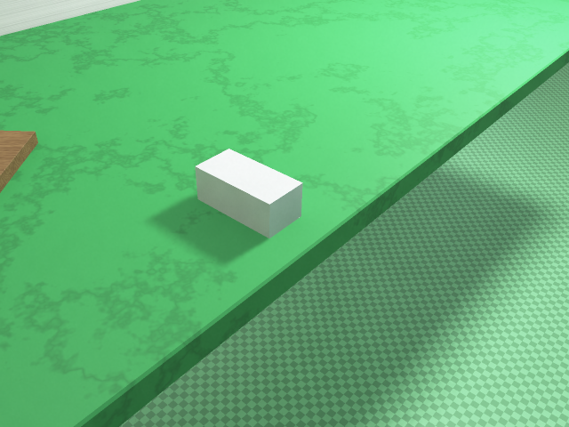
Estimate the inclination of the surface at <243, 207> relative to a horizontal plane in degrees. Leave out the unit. 90
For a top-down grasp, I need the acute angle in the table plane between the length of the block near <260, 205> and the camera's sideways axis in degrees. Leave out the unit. 40
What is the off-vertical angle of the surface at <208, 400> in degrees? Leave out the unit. 90
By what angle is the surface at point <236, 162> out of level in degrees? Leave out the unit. 0
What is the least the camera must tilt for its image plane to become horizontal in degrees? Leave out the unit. 54
